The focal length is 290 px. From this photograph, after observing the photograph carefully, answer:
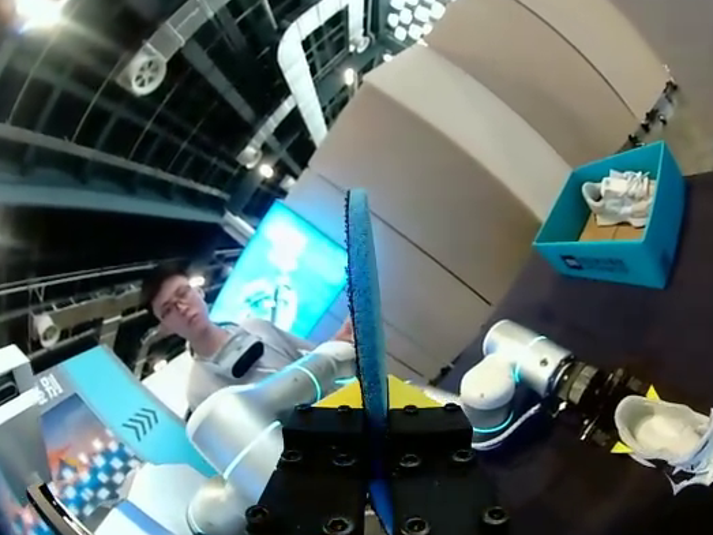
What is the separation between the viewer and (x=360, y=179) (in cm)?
182.6

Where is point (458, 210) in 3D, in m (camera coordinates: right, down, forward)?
(0.648, -0.365, 1.729)

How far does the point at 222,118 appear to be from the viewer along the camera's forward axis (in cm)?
569.4

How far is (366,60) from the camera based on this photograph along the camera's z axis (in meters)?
5.67

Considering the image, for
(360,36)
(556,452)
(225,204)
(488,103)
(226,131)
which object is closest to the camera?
(556,452)

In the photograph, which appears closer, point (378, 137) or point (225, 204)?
point (378, 137)

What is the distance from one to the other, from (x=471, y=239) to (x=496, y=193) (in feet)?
1.19

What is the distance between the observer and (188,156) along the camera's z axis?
18.454ft

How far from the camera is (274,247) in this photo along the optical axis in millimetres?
1698

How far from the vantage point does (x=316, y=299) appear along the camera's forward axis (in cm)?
174.3

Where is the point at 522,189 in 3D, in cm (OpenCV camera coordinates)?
(104.9, -50.8, 156.3)

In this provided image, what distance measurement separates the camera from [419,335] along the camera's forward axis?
2.01 meters

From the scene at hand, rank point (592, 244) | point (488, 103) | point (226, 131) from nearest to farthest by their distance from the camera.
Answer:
point (592, 244)
point (488, 103)
point (226, 131)

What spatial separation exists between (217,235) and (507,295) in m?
7.92

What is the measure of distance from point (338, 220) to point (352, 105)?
77.5 cm

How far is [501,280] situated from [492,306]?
0.23 metres

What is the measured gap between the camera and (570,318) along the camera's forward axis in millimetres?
543

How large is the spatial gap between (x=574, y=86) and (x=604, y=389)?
226.7cm

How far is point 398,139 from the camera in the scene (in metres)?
1.63

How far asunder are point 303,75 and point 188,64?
2.48 meters

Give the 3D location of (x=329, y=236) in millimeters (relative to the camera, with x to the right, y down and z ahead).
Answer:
(-161, -181, 1686)

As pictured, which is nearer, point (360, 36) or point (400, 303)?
point (400, 303)
